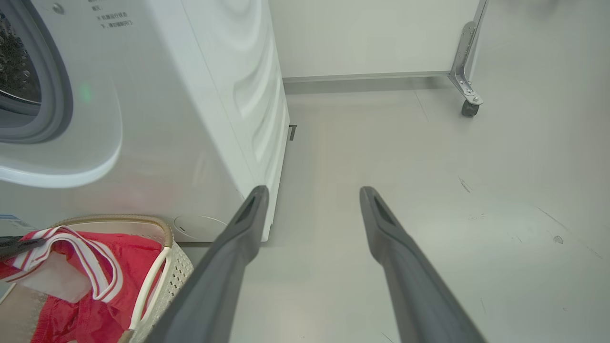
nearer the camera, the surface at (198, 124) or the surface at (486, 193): surface at (198, 124)
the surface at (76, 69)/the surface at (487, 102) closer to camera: surface at (76, 69)
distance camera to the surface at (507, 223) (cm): 49
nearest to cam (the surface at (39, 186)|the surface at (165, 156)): surface at (165, 156)
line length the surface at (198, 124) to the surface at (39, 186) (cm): 34
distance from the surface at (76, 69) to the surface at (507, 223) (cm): 77
